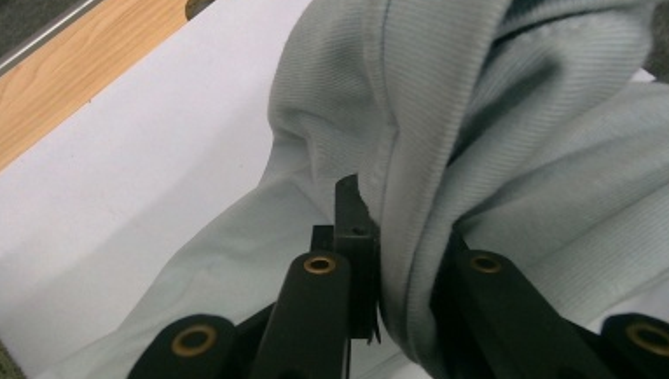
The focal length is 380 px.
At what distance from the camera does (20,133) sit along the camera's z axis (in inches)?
14.16

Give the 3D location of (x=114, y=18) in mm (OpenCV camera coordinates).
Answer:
(-225, -175, 384)

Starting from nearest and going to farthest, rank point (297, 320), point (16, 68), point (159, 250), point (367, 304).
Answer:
point (297, 320) → point (367, 304) → point (159, 250) → point (16, 68)

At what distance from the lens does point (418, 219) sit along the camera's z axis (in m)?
0.07

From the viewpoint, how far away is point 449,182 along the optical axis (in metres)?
0.07

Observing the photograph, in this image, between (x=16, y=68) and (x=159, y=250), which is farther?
(x=16, y=68)

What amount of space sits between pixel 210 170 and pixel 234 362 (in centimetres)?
29.4

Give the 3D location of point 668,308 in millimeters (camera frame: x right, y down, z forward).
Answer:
(274, 98, 307)

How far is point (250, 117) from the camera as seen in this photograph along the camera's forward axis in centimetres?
34.5

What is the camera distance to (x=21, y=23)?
1073 mm

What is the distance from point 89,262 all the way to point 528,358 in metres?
0.36

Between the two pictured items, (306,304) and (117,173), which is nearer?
(306,304)

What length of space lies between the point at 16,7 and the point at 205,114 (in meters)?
1.17

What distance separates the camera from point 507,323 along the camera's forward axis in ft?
0.19

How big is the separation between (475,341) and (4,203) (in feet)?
1.34

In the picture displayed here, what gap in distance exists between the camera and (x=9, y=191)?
1.087 feet

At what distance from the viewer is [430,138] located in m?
0.07

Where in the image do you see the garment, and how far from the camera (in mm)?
(423, 191), 68 mm
